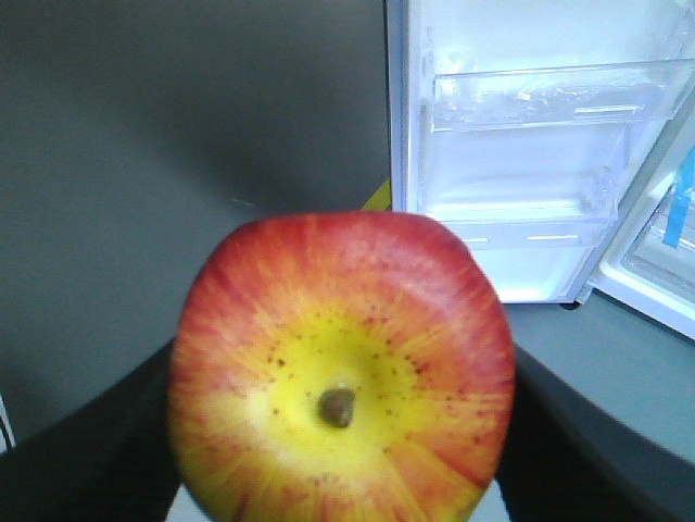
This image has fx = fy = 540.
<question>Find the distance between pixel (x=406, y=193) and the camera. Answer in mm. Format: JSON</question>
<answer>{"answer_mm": 809}</answer>
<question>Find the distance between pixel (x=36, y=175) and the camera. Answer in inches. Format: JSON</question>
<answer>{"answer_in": 63.2}</answer>
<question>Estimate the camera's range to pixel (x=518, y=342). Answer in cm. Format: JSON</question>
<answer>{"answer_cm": 119.5}</answer>
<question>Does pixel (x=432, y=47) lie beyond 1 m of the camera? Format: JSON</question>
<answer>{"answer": false}</answer>
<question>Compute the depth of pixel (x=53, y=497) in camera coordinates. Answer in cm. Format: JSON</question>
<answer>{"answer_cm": 6.6}</answer>
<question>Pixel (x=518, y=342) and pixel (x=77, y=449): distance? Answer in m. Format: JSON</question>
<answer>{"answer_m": 1.209}</answer>
